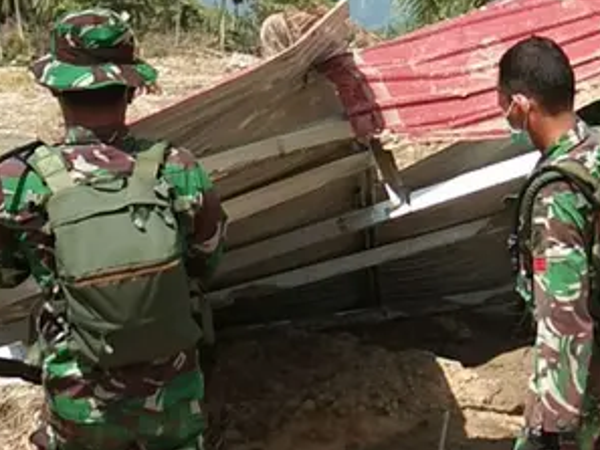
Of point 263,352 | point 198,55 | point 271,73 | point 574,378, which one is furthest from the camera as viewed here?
point 198,55

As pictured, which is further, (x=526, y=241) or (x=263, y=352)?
(x=263, y=352)

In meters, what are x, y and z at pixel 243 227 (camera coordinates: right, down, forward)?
(-0.21, 0.01, 4.75)

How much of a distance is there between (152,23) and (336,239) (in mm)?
52820

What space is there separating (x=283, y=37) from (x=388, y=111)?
1.72ft

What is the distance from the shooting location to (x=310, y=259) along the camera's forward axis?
17.6ft

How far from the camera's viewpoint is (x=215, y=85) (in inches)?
144

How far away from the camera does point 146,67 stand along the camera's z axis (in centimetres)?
350

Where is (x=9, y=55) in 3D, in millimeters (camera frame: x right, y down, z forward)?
(-12027, -7072, 55052)

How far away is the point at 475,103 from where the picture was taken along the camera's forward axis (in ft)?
13.6

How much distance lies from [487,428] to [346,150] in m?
1.42

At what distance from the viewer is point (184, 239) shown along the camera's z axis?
341 cm

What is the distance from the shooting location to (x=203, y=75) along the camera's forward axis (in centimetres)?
3303

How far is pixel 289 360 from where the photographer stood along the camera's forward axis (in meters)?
5.51

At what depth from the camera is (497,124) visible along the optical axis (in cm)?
408

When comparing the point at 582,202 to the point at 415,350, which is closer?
the point at 582,202

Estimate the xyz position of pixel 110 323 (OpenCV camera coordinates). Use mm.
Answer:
(-467, 249, 3189)

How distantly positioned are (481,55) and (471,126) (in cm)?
36

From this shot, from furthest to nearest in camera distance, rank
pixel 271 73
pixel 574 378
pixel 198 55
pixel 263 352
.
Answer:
pixel 198 55
pixel 263 352
pixel 271 73
pixel 574 378

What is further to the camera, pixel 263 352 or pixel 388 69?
pixel 263 352

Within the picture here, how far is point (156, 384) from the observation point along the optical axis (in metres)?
3.39

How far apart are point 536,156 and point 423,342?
1.70 metres

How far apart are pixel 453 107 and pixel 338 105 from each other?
0.38 meters
